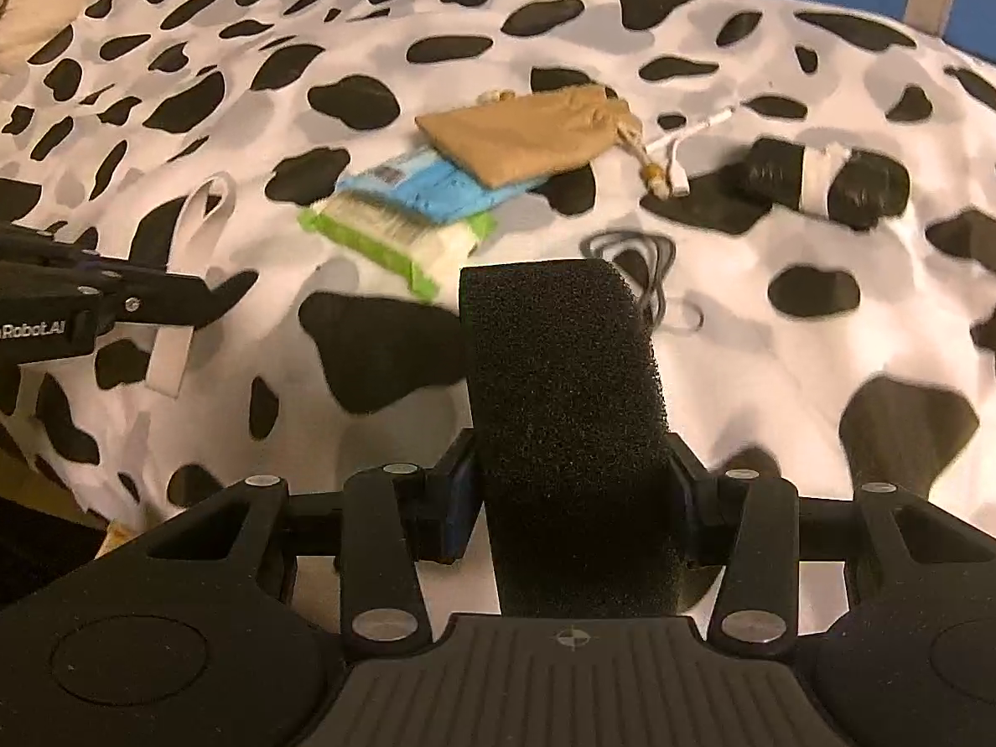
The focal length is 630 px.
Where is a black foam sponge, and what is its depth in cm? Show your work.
Location: (568, 408)
Edges: (475, 453), (666, 429)
Apparent size = √((666 - 475)² + (453 - 429)²) = 193 px
Physical size ≈ 3.6 cm
Depth = focal length · physical size / apparent size = 630 · 3.6 / 193 = 11.8 cm
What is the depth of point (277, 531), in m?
0.076
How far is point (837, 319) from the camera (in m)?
0.292
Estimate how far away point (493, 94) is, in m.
0.438
